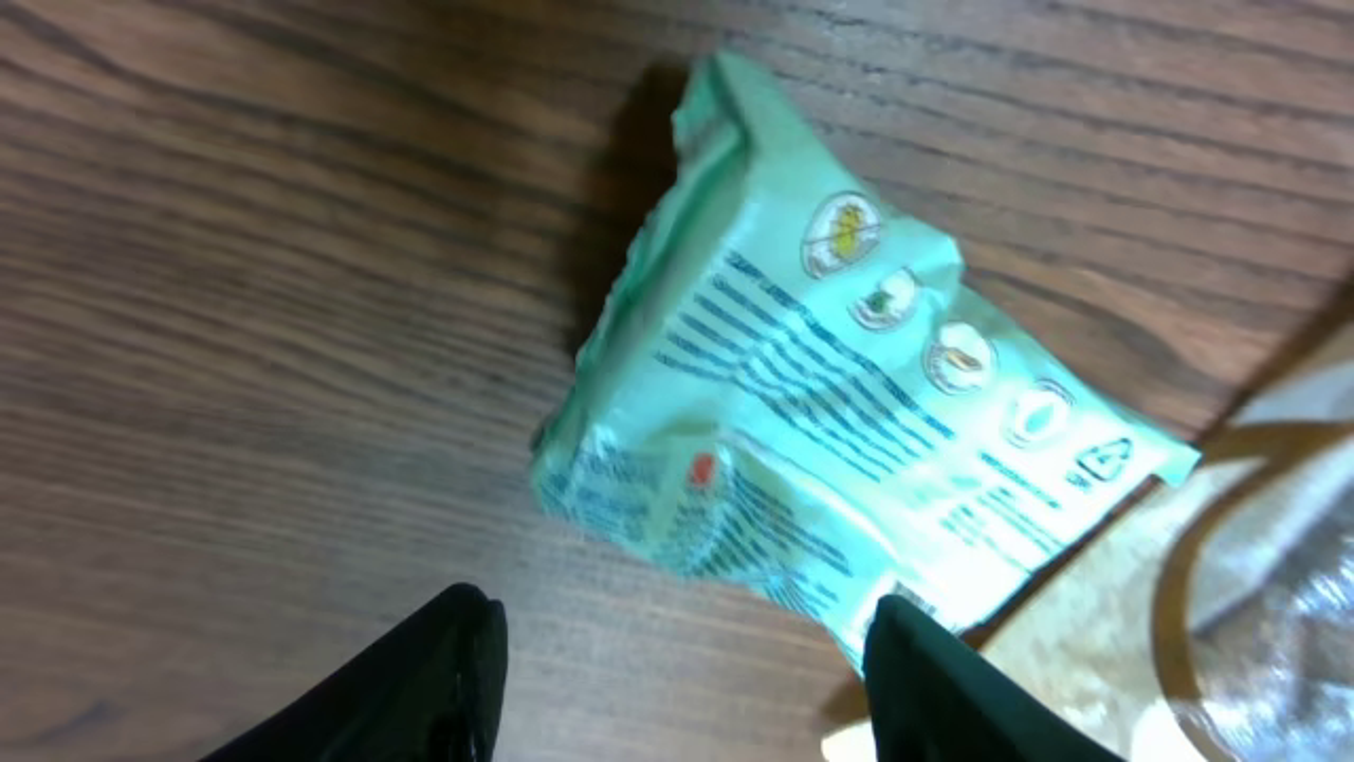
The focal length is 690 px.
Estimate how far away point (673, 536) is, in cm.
11.7
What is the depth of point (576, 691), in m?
0.17
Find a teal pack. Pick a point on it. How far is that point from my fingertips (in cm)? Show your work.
Where the fingertips would meet: pixel (673, 626), depth ≈ 9.5 cm
Teal pack: pixel (826, 441), depth ≈ 11.5 cm
Forward = object depth - fingertip depth = 11.5 - 9.5 = 2.0 cm
Right of the fingertips ≈ 2.5 cm
Down from the fingertips ≈ -2.4 cm
Total distance = sqrt(forward^2 + right^2 + down^2) = sqrt(2.0^2 + 2.5^2 + (-2.4)^2) = 4.0 cm
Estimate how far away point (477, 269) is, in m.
0.12
